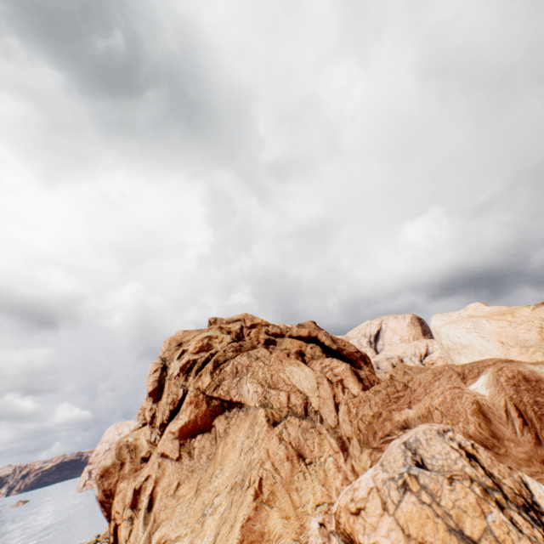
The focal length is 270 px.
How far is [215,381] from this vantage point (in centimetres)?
2761

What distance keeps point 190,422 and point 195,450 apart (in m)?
2.26

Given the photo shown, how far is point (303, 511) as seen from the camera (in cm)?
1909

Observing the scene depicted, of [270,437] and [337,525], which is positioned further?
[270,437]

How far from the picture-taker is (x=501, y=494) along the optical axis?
14.9m

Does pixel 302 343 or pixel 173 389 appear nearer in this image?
pixel 173 389

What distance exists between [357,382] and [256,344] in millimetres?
13097

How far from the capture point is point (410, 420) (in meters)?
21.2

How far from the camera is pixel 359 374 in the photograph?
33.7 metres

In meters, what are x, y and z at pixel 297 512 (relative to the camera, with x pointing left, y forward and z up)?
(-1.81, 19.00, -16.83)

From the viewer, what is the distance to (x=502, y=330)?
1107 inches

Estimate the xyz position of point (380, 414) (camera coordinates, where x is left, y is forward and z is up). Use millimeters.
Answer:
(-9619, 24141, -12636)

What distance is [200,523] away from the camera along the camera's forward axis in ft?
63.3

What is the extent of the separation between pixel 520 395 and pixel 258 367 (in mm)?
21144

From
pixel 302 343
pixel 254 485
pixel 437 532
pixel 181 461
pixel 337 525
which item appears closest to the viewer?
pixel 437 532

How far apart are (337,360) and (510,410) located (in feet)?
60.4

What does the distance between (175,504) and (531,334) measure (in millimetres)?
34747

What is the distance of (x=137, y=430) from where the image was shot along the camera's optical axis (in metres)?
37.2

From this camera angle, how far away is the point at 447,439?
688 inches

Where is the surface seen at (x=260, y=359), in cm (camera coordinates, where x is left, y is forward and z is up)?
(128, 3023, -978)

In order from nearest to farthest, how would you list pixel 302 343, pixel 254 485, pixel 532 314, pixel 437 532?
pixel 437 532
pixel 254 485
pixel 532 314
pixel 302 343

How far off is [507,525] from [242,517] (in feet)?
49.1
